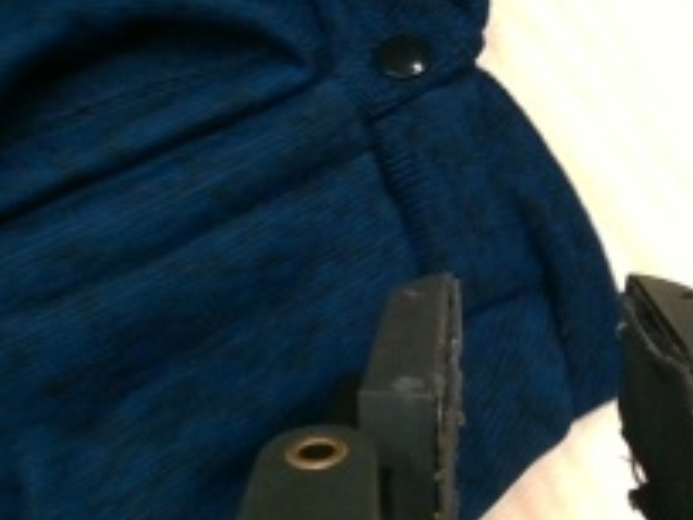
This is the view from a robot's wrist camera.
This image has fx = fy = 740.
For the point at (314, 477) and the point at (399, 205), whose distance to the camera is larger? The point at (399, 205).
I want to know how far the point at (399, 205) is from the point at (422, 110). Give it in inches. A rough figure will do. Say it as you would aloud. One inch.
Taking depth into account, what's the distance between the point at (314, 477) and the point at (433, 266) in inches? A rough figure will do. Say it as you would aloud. Four inches.
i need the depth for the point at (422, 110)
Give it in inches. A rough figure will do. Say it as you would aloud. Six inches.
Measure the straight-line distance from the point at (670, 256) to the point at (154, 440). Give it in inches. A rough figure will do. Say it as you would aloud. Five inches.
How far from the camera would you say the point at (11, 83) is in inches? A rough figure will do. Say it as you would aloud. Six inches.
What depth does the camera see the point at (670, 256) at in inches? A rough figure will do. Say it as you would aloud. Seven inches.
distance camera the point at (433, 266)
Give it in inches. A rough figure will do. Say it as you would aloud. Six inches.
